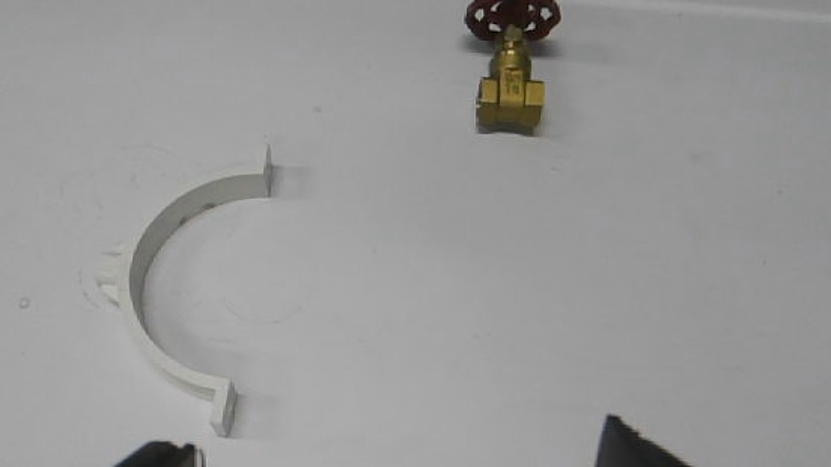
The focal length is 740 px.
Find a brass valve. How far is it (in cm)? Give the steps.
Pixel: (509, 97)
Endpoints: (507, 127), (519, 29)
Span in pixels = sqrt((519 - 507)^2 + (127 - 29)^2) = 99 px
Actual span: about 5.2 cm
Depth = focal length * actual span / span in pixels = 740 * 5.2 / 99 = 38.9 cm
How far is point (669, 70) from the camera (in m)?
0.43
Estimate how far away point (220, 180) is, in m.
0.37
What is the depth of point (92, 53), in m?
0.42
